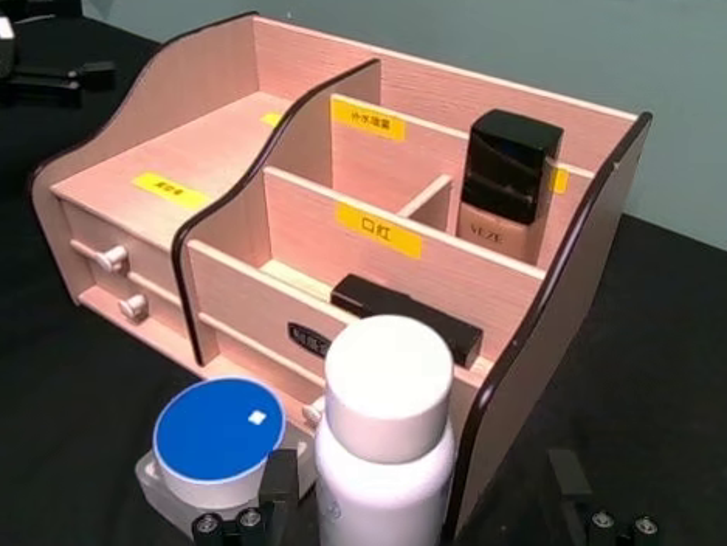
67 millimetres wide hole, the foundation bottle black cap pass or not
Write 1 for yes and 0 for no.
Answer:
1
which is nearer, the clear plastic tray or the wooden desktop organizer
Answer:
clear plastic tray
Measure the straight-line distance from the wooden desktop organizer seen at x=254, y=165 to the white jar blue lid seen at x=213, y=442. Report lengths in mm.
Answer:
145
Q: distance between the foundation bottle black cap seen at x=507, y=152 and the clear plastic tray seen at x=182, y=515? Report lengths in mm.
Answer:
208
